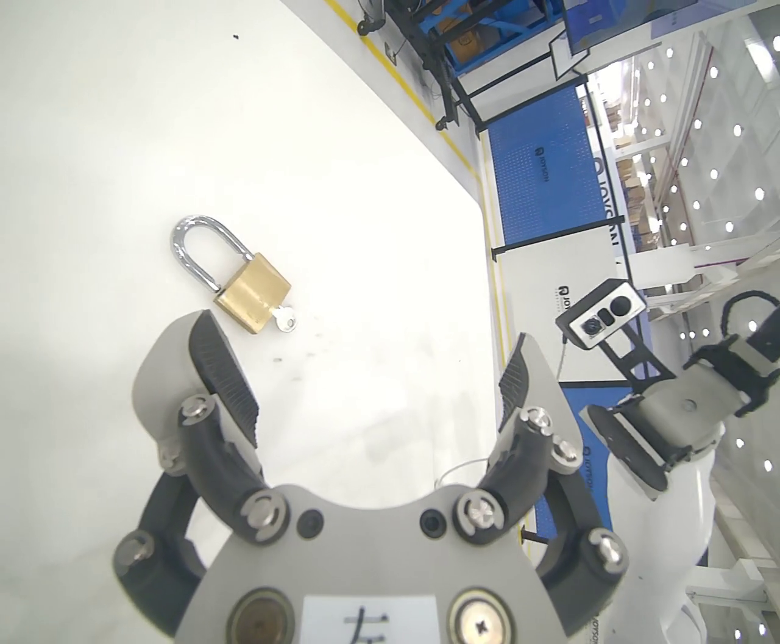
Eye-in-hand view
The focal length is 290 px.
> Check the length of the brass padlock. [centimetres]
~10.0cm.
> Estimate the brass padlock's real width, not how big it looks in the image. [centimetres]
~3.9cm.
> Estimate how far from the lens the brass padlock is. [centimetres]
~19.4cm.
